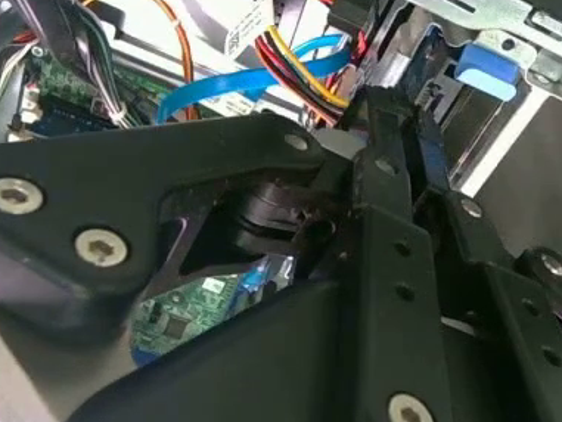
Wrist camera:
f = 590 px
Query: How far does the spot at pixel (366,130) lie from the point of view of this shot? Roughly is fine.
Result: 0.13 metres.
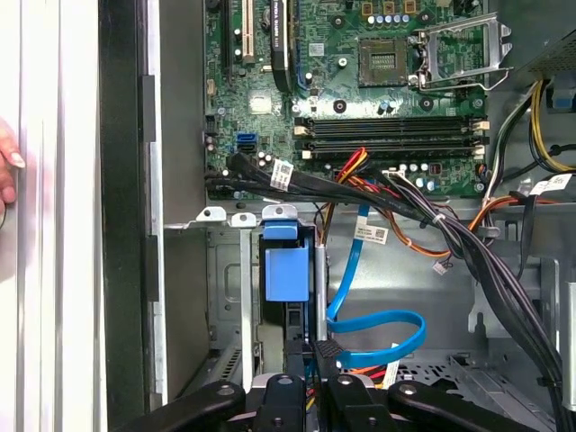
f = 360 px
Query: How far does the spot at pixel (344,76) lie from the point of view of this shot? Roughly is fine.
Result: 0.31 metres.
